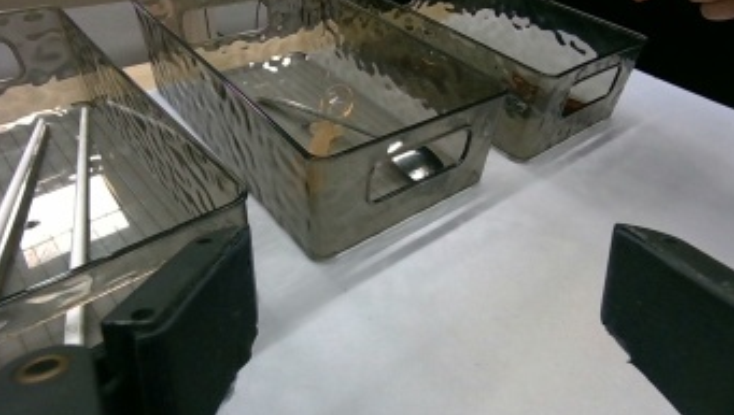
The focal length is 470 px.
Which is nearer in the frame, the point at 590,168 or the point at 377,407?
the point at 377,407

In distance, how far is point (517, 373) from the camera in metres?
0.231

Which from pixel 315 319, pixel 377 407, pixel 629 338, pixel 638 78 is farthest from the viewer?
pixel 638 78

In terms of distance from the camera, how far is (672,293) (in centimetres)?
7.2

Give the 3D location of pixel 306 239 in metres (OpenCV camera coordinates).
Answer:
(-0.035, 0.019, 0.274)

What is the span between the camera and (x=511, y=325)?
253 mm

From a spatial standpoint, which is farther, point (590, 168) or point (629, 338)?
point (590, 168)

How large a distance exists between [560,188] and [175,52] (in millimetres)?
299

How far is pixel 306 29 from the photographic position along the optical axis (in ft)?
1.540

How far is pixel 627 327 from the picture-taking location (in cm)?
8.4

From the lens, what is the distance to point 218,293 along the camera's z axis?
83mm

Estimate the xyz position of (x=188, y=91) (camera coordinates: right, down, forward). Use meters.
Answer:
(-0.129, -0.084, 0.348)

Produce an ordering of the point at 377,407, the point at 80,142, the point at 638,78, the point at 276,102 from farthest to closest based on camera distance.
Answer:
1. the point at 638,78
2. the point at 276,102
3. the point at 80,142
4. the point at 377,407

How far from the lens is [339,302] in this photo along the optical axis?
0.851 feet

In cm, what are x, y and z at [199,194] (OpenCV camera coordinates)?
(-9.1, -0.7, 25.9)

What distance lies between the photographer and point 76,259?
26.1 centimetres

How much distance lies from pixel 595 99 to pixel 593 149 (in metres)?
0.043

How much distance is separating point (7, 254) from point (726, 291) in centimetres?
31.9

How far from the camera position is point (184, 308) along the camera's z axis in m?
0.071

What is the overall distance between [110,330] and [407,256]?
0.231m

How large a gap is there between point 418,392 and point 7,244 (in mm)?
238

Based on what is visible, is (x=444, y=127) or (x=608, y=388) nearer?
(x=608, y=388)

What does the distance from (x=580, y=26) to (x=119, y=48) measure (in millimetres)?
450
